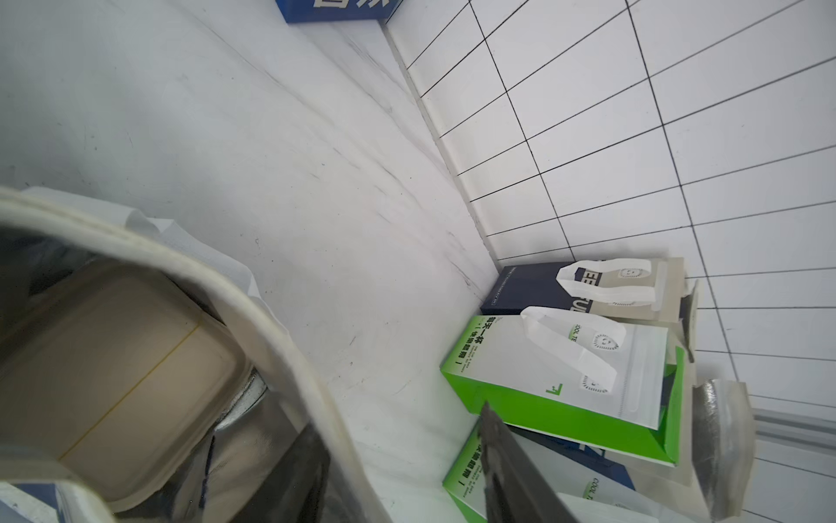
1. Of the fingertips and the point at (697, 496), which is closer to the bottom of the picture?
The point at (697, 496) is nearer the bottom of the picture than the fingertips.
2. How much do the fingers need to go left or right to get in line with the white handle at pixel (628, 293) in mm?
Estimate: 292 millimetres to the right.
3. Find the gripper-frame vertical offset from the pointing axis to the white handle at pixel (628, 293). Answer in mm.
Shift 120 millimetres down.
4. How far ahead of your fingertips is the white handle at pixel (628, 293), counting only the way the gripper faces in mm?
The white handle at pixel (628, 293): 269 millimetres.
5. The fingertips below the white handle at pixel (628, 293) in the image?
Yes.
